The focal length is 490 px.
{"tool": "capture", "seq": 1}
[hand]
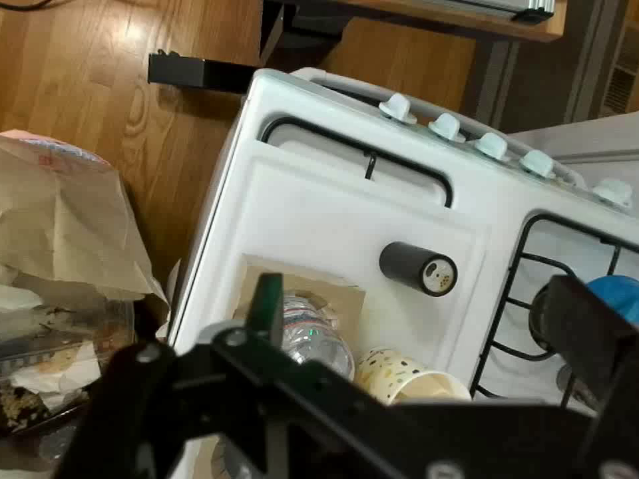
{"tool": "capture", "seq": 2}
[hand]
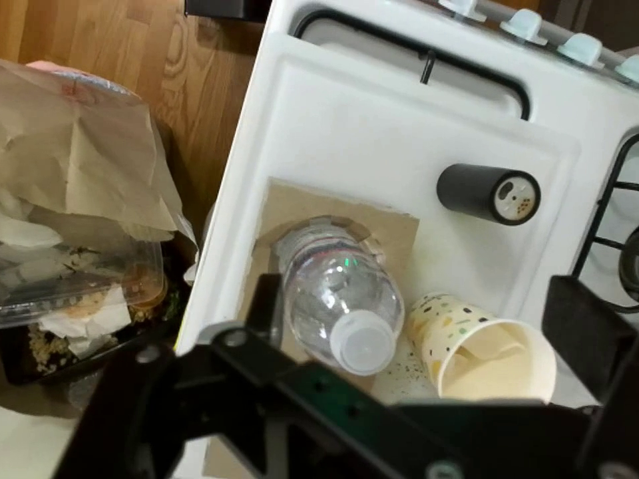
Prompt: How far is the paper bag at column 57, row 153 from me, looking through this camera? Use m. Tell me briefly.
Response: Maybe 0.519m.

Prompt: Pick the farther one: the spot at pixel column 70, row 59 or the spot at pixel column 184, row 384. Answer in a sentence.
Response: The spot at pixel column 70, row 59 is further away.

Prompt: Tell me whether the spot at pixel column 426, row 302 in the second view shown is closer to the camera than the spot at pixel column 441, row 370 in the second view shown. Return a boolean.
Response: False

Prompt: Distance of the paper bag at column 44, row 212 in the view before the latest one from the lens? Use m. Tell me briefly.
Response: About 0.590m from the camera.

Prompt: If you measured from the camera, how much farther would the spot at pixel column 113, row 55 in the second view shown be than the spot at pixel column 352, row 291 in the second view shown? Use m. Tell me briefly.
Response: About 1.009m further away.

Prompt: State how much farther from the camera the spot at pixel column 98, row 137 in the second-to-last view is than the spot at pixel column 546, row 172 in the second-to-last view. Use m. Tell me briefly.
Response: Looks like 0.686m.

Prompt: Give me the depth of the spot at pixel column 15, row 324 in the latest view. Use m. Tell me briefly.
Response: Roughly 0.591m.

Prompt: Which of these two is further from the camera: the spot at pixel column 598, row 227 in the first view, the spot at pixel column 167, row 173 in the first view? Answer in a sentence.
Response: The spot at pixel column 167, row 173 in the first view is farther.

